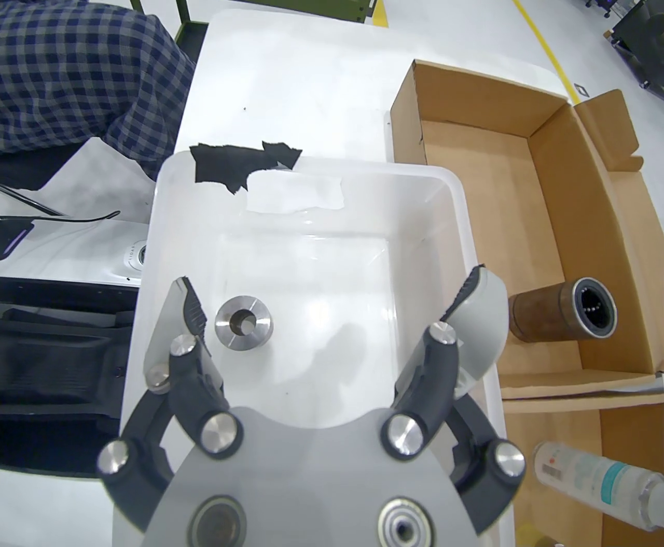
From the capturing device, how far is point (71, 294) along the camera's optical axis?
44.7cm

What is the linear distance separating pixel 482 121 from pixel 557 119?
0.093 metres

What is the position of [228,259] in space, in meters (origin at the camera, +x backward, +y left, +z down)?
(-0.233, 0.090, -0.004)

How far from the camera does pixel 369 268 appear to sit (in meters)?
0.248

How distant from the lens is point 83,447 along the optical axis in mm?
409

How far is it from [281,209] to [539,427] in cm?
32.1

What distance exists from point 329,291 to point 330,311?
19 millimetres

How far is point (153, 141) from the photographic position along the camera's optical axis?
0.356 metres

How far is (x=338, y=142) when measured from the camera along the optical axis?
0.291 m

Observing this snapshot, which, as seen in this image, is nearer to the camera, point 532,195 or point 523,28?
point 532,195

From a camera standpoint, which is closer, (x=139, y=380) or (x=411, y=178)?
(x=139, y=380)

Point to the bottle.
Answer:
[596,476]

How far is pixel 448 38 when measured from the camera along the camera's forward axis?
1467mm

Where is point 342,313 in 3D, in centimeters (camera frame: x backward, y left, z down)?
(-23.3, -1.7, 4.6)

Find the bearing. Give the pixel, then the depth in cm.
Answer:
(563, 311), 19.1 cm

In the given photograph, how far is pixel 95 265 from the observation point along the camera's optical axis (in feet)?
1.412

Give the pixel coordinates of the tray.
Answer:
(311, 171)

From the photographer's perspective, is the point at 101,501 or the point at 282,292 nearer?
the point at 282,292

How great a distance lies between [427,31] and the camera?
1447 mm

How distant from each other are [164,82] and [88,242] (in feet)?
1.080
